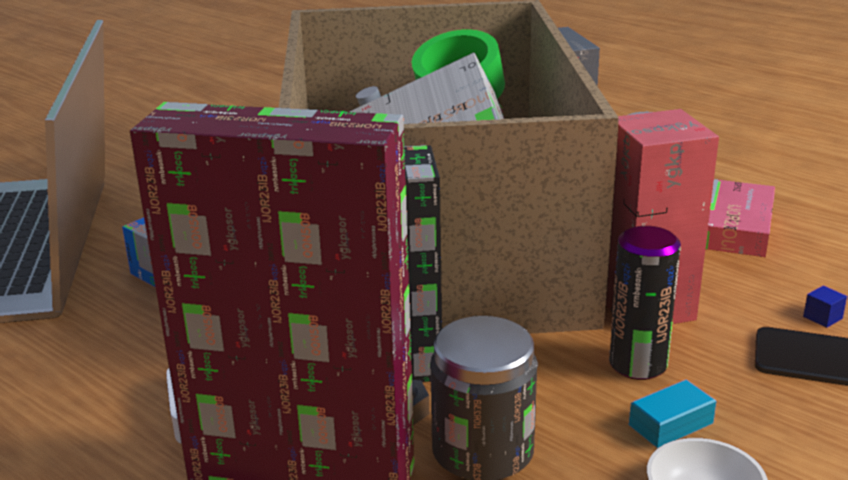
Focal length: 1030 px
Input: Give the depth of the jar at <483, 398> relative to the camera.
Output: 76.7 centimetres
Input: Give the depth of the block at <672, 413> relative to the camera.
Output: 84.2 centimetres
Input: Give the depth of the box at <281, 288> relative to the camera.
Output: 71.0 centimetres
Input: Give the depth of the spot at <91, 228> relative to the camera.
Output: 122.0 centimetres
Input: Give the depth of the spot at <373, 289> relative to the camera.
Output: 69.5 centimetres
